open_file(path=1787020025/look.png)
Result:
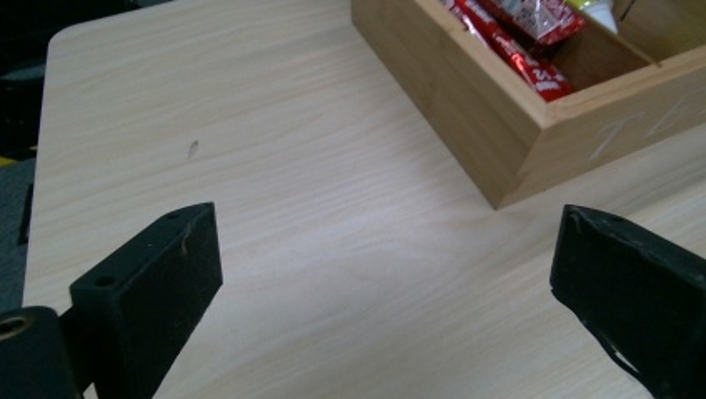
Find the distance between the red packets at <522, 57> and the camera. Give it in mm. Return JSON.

{"answer_mm": 204}

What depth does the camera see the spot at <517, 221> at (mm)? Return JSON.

{"answer_mm": 220}

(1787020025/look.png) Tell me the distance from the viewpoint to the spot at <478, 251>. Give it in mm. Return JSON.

{"answer_mm": 211}

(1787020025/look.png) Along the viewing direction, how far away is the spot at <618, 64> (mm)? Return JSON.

{"answer_mm": 198}

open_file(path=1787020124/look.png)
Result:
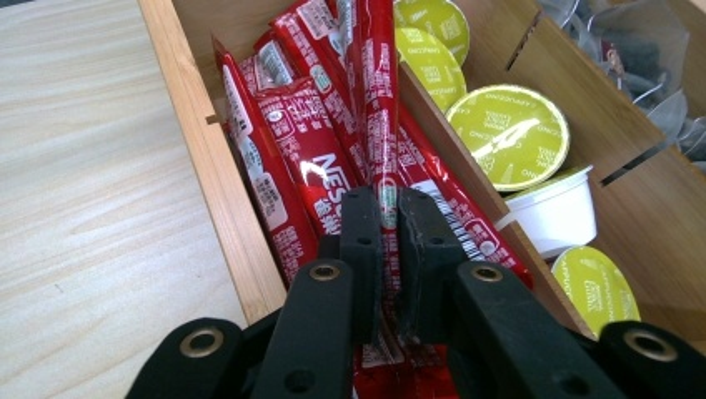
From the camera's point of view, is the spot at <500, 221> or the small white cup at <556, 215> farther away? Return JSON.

{"answer": "small white cup at <556, 215>"}

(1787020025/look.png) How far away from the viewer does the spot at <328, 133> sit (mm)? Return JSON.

{"answer_mm": 267}

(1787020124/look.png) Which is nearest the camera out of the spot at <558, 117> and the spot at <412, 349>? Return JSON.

{"answer": "spot at <412, 349>"}

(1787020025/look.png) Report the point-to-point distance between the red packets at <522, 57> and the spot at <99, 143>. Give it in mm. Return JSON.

{"answer_mm": 300}

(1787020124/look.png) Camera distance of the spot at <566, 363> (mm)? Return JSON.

{"answer_mm": 50}

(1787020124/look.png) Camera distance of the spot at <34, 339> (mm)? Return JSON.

{"answer_mm": 156}

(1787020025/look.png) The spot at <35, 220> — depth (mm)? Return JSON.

{"answer_mm": 239}

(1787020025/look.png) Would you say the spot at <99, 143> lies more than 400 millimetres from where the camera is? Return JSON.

{"answer": false}

